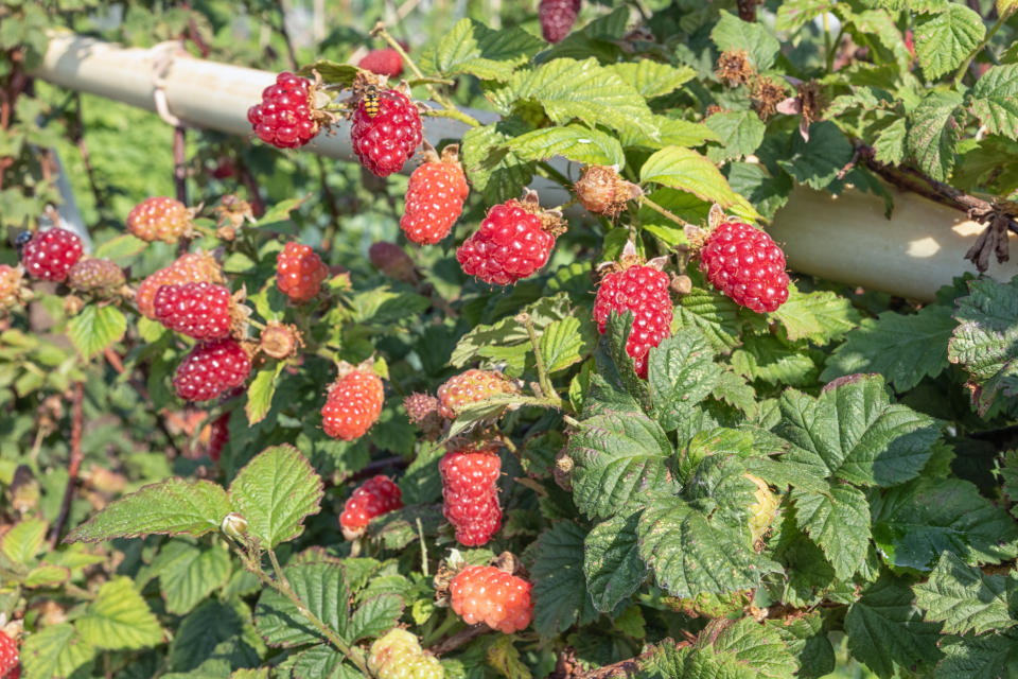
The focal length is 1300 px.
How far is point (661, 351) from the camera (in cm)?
37.0
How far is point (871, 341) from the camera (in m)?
0.42
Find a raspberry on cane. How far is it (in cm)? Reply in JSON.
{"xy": [643, 307], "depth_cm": 37.9}
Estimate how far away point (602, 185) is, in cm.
39.5
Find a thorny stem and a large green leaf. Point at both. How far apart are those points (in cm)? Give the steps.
Thorny stem: at (538, 358), depth ≈ 38.6 cm
Large green leaf: at (158, 512), depth ≈ 40.7 cm
Gap in the image plane ≈ 12.8 cm
Depth gap = 40.7 − 38.6 = 2.1 cm
Total distance = √(gap in the image plane² + depth gap²) = √(12.8² + 2.1²) = 13.0 cm
